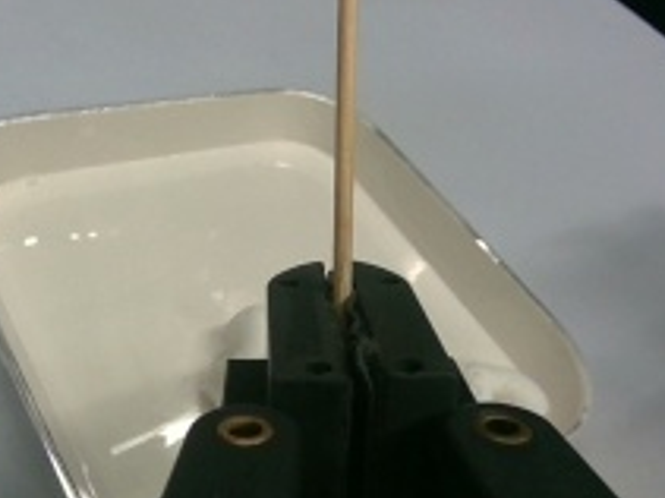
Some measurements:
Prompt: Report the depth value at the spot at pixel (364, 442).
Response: ~8.0 centimetres

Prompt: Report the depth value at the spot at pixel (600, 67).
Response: ~42.3 centimetres

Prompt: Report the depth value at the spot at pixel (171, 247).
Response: ~20.3 centimetres

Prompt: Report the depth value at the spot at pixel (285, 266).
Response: ~21.5 centimetres

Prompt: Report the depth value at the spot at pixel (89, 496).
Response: ~14.3 centimetres

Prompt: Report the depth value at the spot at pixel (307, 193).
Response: ~24.3 centimetres

